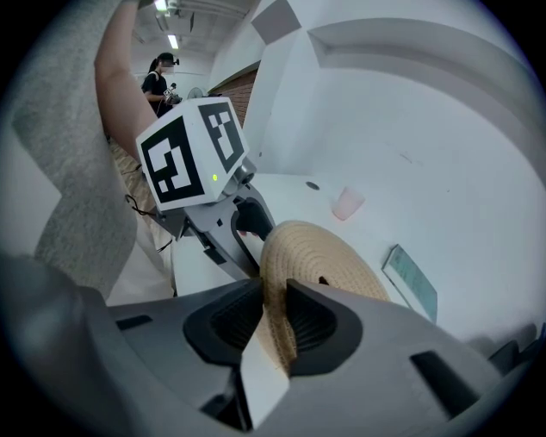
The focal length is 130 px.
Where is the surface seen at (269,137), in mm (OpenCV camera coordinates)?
(-23, -456, 658)

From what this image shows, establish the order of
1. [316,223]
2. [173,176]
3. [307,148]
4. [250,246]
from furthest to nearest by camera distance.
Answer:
[307,148] > [316,223] > [250,246] > [173,176]

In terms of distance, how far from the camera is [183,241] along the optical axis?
0.211 m

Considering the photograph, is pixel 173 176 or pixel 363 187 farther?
pixel 363 187

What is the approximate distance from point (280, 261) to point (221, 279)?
11.9 cm

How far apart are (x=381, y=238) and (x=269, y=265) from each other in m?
0.509

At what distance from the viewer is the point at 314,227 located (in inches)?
6.73

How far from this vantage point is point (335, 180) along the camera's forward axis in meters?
0.553

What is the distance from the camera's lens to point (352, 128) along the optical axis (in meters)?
0.427

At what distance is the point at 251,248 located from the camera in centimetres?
24.5

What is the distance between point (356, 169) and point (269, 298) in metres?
0.565

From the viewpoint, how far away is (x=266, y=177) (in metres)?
0.483

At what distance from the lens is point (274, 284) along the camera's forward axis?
0.371 ft

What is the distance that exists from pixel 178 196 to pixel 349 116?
67.0 cm

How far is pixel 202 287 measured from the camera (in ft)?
0.558

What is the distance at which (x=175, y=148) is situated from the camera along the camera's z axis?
0.220 feet

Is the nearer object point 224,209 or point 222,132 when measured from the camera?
point 222,132

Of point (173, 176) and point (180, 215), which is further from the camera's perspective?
point (180, 215)

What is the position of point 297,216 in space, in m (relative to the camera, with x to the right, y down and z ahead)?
(0.069, -0.005, 0.361)

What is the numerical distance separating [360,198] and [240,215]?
0.363m

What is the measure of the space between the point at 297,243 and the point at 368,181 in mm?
478

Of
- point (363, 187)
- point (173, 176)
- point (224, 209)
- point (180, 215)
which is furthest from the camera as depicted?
point (363, 187)

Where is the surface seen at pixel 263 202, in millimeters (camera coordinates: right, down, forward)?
(-15, -25, 194)
